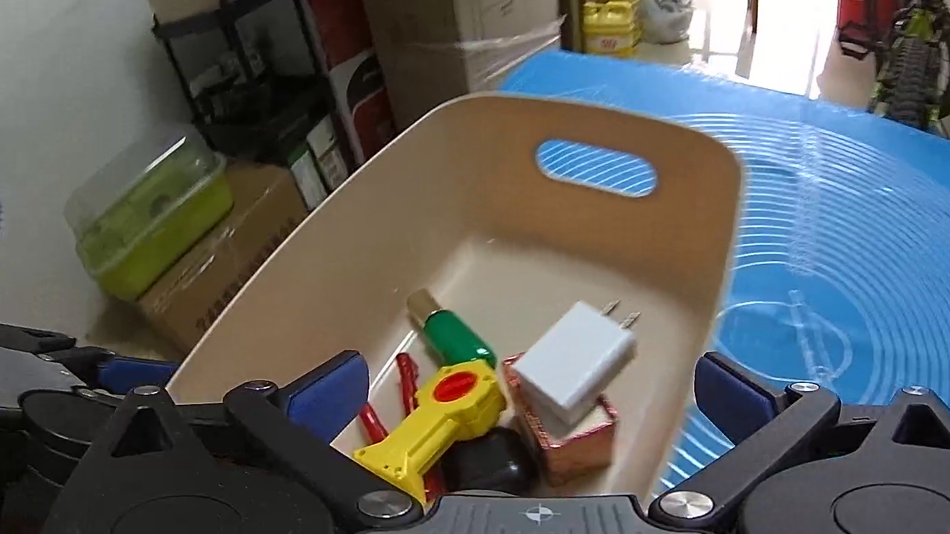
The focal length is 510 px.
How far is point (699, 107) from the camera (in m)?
0.505
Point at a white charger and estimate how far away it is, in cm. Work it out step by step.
Position in the image: (583, 361)
Edge pixels: (539, 402), (608, 317)
Size in the image = √((608 - 539)² + (402 - 317)²) = 109 px
Real size ≈ 4.9 cm
Depth = focal length × real size / size in the image = 510 × 4.9 / 109 = 22.9 cm
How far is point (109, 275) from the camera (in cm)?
63.2
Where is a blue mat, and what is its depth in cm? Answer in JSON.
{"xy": [884, 279], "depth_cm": 32.4}
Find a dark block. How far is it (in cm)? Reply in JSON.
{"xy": [487, 463], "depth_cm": 23.8}
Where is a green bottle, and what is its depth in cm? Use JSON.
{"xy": [457, 337], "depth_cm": 29.7}
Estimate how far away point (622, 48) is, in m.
1.413
